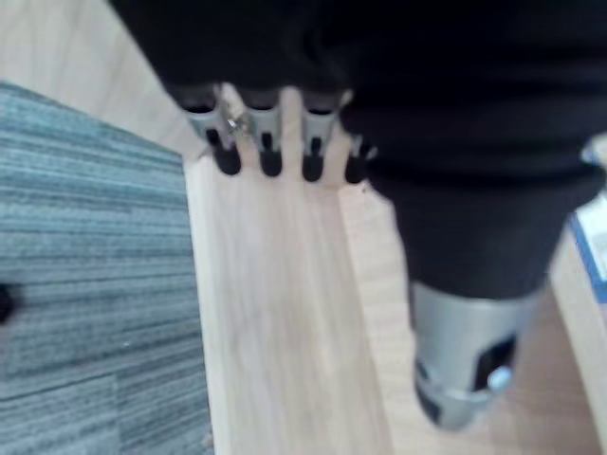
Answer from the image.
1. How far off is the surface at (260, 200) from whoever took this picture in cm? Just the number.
52.5
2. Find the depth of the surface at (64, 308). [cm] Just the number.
34.8
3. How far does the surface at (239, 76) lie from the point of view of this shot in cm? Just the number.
6.7
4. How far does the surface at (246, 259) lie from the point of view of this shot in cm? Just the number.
47.1
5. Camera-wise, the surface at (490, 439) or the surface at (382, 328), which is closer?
surface at (490, 439)
